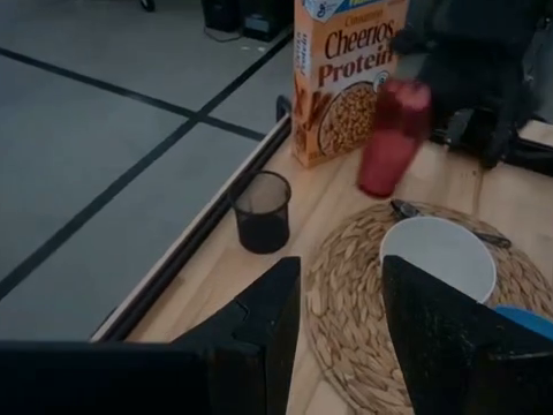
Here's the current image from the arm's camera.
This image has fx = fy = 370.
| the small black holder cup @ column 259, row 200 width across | 7.4 centimetres. |
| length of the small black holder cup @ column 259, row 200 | 12.9 centimetres. |
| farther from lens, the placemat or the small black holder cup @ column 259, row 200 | The small black holder cup. |
